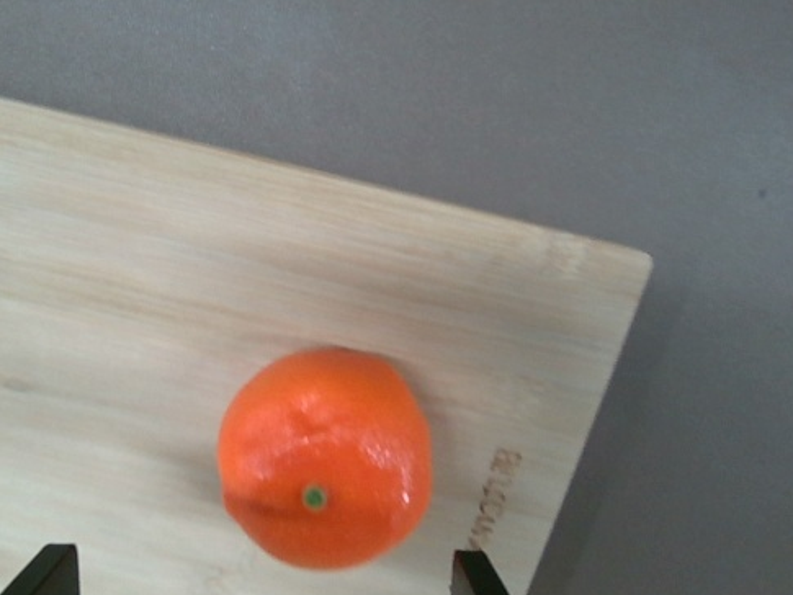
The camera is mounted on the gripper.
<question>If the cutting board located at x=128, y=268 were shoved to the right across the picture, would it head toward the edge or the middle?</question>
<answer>the middle</answer>
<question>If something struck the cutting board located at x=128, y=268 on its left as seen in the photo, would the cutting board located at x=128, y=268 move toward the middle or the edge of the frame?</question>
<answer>the middle</answer>
